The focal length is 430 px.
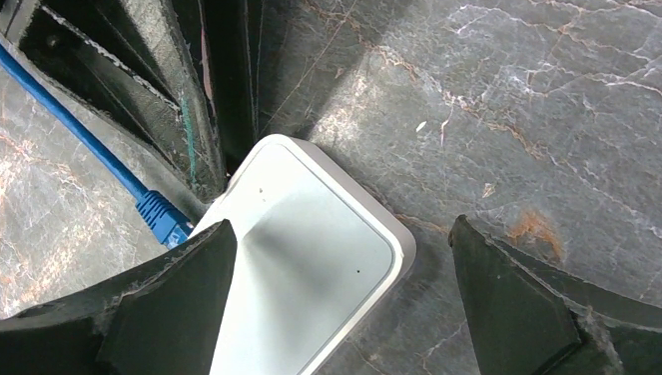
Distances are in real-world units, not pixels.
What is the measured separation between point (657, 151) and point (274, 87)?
0.140 m

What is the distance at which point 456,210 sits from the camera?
153 millimetres

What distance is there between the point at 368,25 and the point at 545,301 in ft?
0.402

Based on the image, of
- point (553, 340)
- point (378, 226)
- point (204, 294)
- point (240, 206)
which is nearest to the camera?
point (553, 340)

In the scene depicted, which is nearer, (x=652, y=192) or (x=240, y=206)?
(x=652, y=192)

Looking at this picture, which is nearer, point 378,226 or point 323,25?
point 378,226

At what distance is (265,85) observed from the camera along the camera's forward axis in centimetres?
18.4

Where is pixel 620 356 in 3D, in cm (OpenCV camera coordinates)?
(4.1, 2.4, 6.0)

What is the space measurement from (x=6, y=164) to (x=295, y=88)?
18.4cm

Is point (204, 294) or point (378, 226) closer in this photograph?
point (204, 294)

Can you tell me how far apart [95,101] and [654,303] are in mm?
195

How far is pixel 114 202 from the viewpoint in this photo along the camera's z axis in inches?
8.51

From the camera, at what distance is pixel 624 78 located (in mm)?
133

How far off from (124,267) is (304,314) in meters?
0.110

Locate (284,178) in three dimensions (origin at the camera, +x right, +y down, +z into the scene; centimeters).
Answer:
(-1.6, -0.3, 15.4)

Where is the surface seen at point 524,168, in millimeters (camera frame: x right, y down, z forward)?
(66, -6, 144)

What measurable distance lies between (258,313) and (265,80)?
9.5cm

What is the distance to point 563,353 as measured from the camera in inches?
2.96

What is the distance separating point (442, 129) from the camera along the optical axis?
15.5 cm

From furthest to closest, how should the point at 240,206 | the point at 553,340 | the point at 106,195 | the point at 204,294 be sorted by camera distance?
the point at 106,195 → the point at 240,206 → the point at 204,294 → the point at 553,340

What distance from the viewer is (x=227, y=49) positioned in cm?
15.9

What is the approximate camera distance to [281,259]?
0.508ft

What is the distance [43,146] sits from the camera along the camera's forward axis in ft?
0.777
